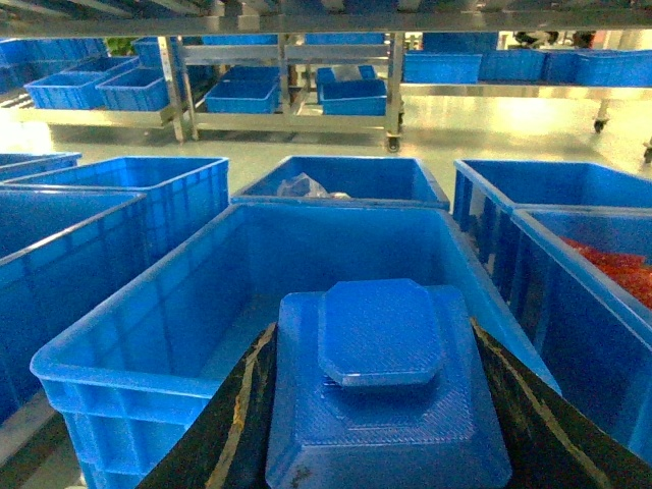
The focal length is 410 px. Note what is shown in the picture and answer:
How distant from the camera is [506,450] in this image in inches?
2.73

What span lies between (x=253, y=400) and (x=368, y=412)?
0.74 inches

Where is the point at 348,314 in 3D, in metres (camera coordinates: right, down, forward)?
(0.002, 0.011, 0.078)

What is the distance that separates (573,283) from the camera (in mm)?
432

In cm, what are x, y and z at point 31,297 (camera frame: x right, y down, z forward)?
(-33.9, 5.0, 45.4)

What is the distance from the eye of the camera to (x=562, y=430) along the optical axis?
6.3 cm

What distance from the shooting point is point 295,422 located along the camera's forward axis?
0.225 ft

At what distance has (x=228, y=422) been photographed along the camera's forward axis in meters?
0.063

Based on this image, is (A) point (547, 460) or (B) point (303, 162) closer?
(A) point (547, 460)

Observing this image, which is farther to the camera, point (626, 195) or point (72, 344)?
point (626, 195)

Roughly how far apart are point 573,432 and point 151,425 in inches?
10.15

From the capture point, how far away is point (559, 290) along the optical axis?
1.526 feet

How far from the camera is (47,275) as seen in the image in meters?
0.479

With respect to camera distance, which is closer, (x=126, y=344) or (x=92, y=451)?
(x=92, y=451)

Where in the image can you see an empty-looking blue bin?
(336, 256)

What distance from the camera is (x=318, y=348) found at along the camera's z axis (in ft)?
0.237

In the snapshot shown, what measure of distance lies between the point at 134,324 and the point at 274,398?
326 mm

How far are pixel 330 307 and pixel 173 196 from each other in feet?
2.675
